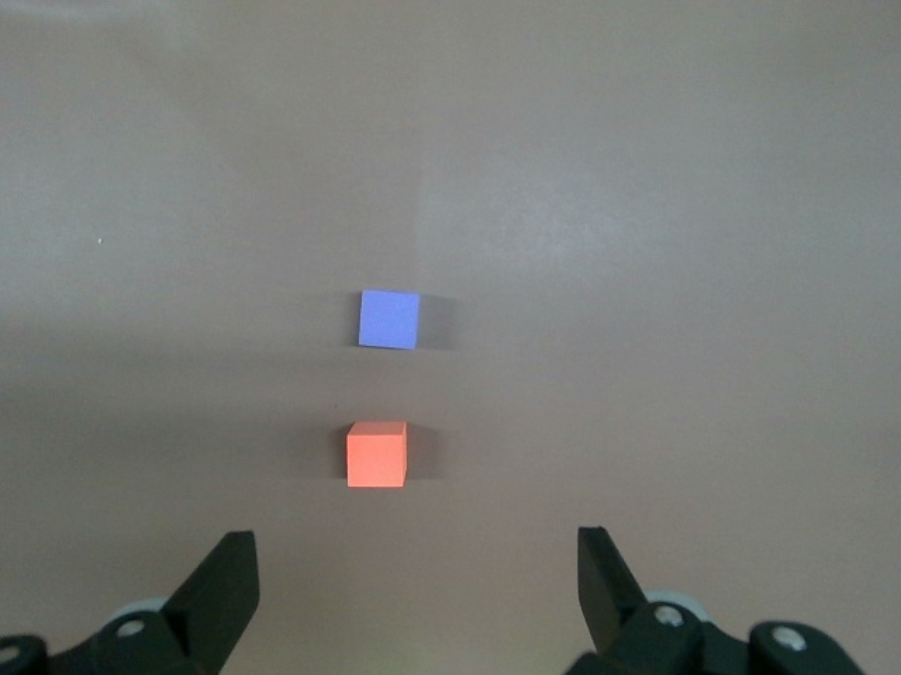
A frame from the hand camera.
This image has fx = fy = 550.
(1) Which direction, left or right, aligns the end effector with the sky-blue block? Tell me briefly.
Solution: Hmm, left.
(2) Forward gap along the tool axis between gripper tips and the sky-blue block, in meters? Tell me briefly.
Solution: The sky-blue block: 0.435 m.
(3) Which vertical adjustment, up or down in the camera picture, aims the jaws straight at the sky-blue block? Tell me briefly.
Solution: Direction: up.
